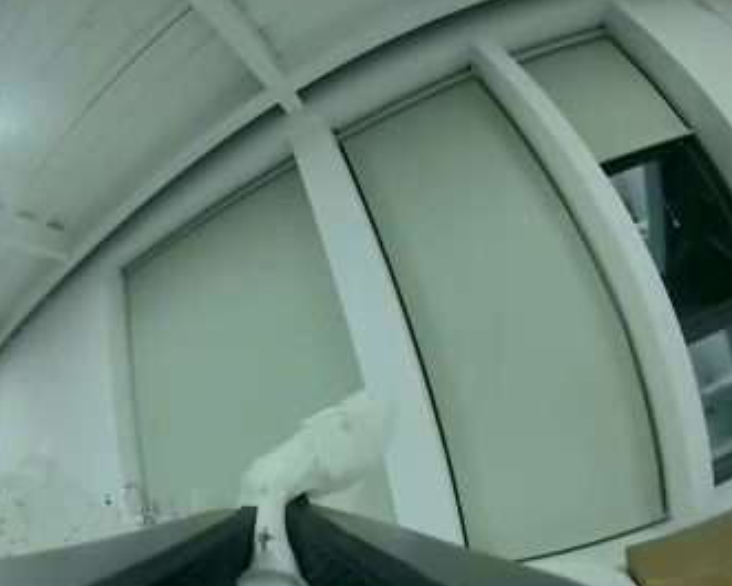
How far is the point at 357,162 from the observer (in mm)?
1734

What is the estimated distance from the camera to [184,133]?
66.62 inches

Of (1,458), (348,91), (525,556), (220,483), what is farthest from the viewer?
(1,458)

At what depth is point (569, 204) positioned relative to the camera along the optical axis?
1.385 meters

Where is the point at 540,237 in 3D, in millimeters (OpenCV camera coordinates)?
(726, -234, 1386)

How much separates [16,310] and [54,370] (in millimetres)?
989

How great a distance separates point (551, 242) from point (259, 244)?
140.4 centimetres

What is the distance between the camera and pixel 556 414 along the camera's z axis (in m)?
1.183

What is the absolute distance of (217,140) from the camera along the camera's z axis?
168.1 centimetres

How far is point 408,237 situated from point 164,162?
145.6 cm

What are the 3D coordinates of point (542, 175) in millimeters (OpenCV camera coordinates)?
(790, -517, 1453)

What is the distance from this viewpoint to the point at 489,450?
120.4 cm

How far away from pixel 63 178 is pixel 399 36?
215.0 cm

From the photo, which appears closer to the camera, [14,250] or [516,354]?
[516,354]

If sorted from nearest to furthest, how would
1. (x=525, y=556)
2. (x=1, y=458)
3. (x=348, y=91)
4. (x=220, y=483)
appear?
1. (x=525, y=556)
2. (x=220, y=483)
3. (x=348, y=91)
4. (x=1, y=458)

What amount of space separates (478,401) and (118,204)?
90.59 inches

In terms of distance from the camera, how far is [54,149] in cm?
133.5

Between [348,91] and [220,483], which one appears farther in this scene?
[348,91]

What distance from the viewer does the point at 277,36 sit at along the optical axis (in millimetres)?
1471

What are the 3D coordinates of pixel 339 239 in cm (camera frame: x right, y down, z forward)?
(-11.2, -23.4, 148.0)

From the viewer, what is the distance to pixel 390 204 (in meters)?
1.611

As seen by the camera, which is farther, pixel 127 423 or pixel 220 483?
pixel 127 423

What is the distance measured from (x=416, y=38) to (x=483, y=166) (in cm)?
78.5
